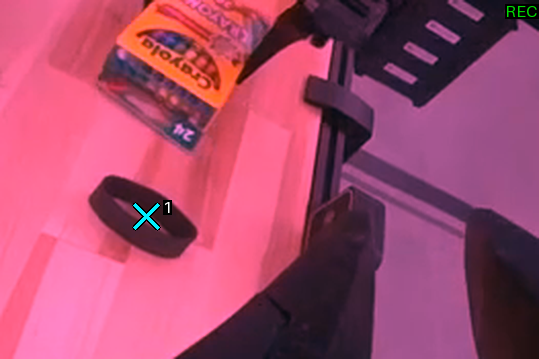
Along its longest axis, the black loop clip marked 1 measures 5.6 cm.
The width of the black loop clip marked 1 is 2.9 cm.
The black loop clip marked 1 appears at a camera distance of 35.9 cm.
